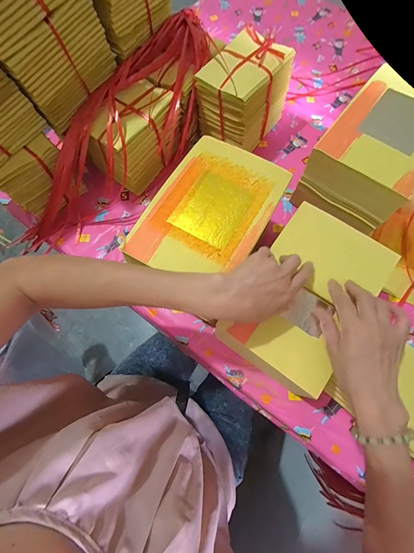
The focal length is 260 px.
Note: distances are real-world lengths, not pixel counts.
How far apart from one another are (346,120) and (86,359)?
1235 millimetres

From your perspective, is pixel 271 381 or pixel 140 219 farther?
pixel 271 381

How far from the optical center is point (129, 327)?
4.140 ft

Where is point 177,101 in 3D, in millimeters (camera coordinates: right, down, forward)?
(-55, -326, 488)

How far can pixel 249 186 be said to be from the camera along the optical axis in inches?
15.16

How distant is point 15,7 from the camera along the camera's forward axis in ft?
1.073

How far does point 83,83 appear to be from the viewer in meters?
0.443

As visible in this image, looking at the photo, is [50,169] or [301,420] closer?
[301,420]

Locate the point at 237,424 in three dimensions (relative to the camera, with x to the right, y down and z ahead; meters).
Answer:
(0.067, 0.319, 0.565)

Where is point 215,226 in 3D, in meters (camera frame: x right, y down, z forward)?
(0.012, -0.069, 0.364)

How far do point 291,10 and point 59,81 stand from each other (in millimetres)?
702

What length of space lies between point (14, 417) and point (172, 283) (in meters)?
0.187

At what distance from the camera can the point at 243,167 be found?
396 millimetres

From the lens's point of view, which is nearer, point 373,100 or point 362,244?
point 362,244

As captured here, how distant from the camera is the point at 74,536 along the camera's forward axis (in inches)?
6.82

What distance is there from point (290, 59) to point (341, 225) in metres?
0.343

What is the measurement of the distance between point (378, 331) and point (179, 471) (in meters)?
0.271

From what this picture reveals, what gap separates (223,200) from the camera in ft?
1.234

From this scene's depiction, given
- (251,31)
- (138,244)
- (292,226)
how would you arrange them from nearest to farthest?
(138,244), (292,226), (251,31)

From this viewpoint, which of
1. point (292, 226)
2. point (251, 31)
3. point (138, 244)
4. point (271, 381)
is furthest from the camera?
point (251, 31)

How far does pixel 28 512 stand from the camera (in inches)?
6.84

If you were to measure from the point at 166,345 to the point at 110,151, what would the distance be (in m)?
0.437

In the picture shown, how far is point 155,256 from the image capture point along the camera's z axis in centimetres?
35.3
